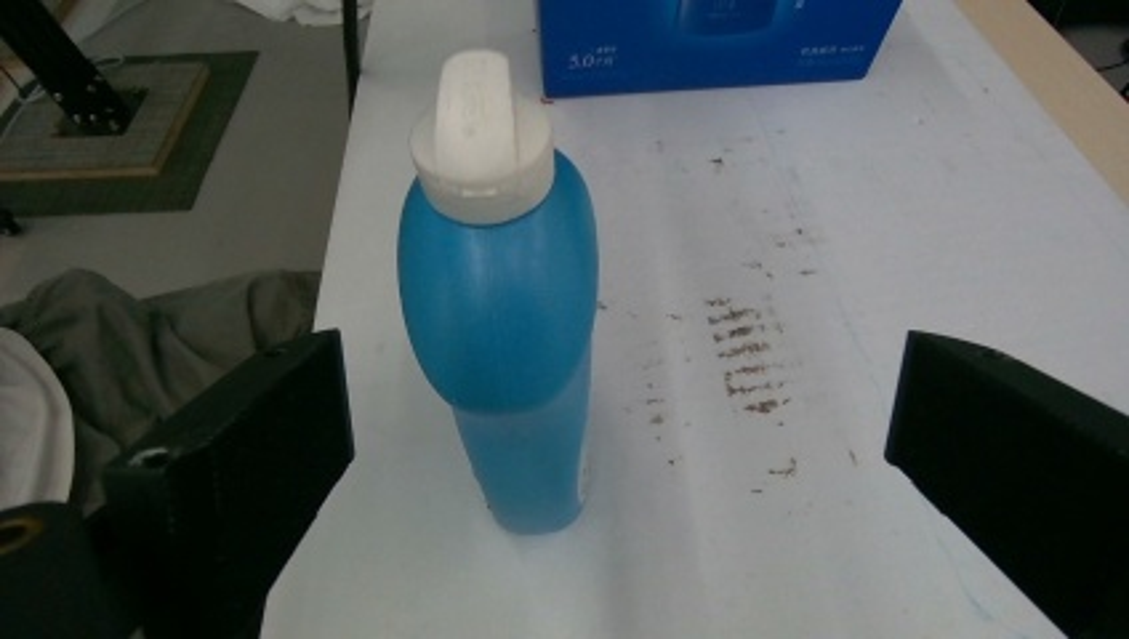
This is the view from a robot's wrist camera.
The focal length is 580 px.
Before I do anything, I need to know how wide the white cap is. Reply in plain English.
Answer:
Around 32 millimeters across.
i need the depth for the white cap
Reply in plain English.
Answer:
The depth is 121 millimeters.
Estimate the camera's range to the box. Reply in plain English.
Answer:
402 millimeters from the camera.
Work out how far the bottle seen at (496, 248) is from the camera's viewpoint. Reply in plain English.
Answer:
I'd estimate 134 millimeters.
